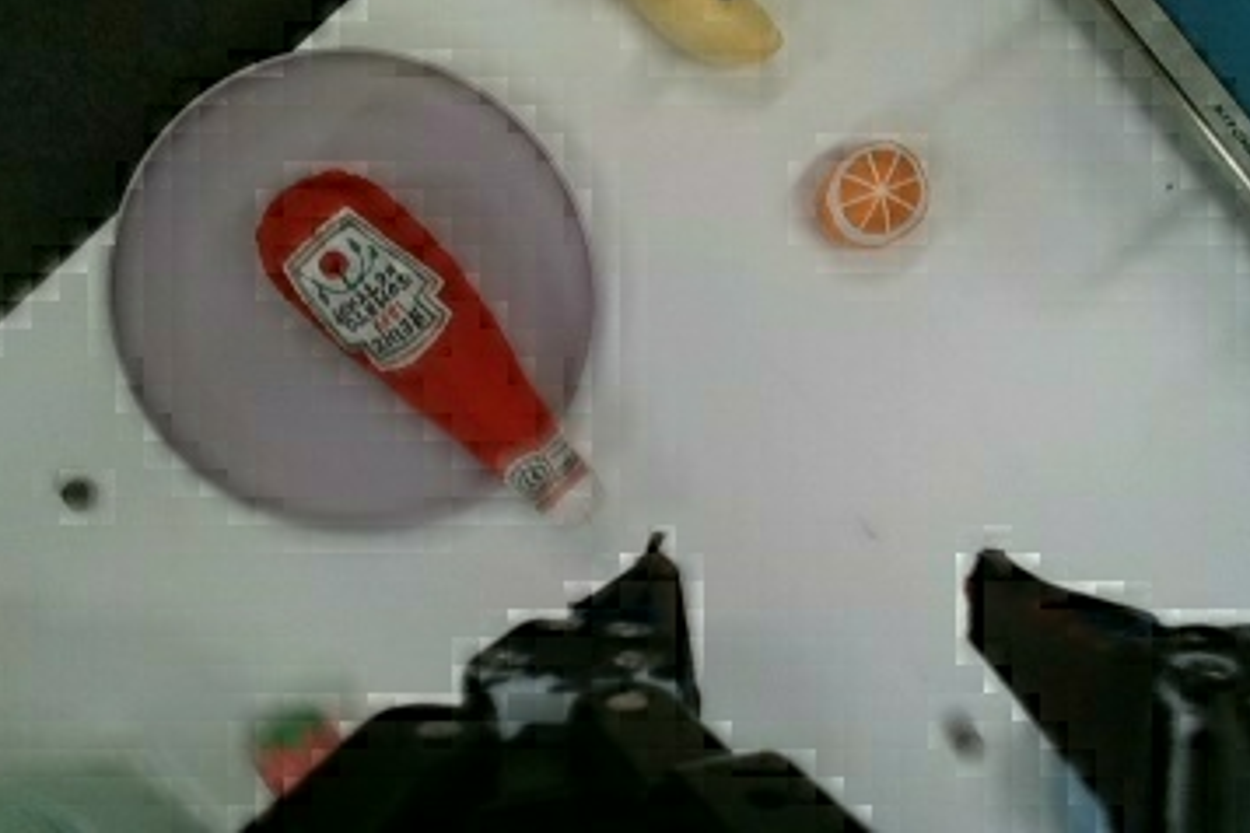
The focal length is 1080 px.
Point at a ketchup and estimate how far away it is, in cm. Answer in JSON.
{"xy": [425, 337], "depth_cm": 50.6}
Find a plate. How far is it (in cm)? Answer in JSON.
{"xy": [204, 414], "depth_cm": 55.0}
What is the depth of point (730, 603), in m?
0.561
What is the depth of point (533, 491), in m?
0.536
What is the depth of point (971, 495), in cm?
56.6
